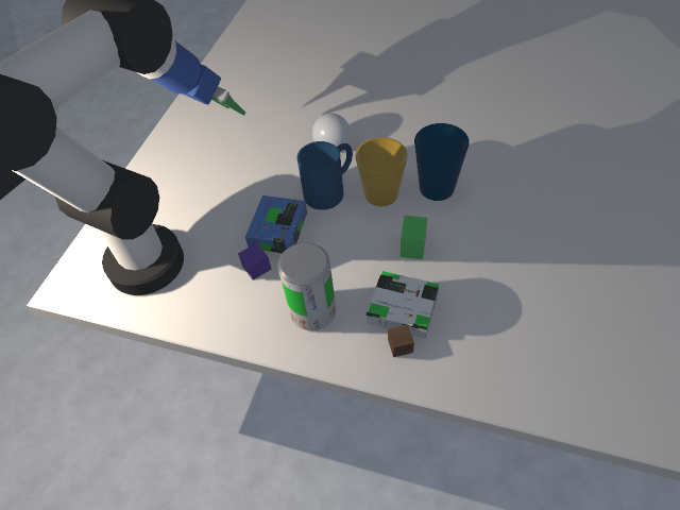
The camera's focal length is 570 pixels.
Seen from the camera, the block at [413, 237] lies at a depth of 82.6 cm.
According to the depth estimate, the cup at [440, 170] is 86.1 cm from the camera.
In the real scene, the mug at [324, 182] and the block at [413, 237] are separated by 16.7 cm, point to point.
